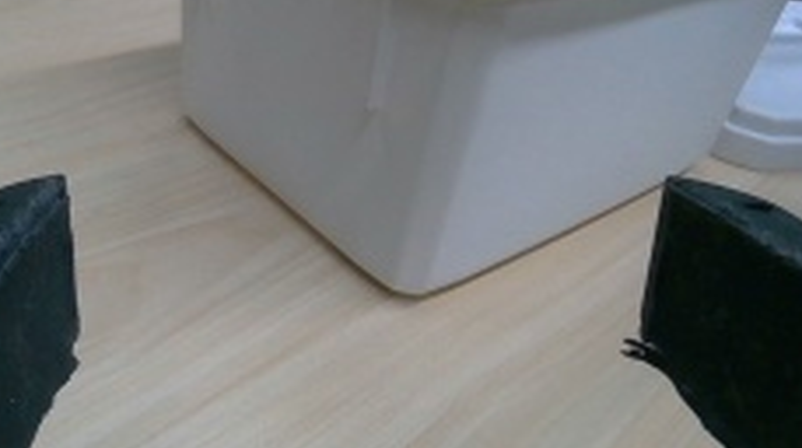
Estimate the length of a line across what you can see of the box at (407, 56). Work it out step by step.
Physical size ≈ 24.8 cm
Edge pixels: (184, 49), (747, 67)
Size in pixels = √((747 - 184)² + (67 - 49)²) = 563 px
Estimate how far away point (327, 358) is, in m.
0.244
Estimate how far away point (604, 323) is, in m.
0.272
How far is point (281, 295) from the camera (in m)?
0.267
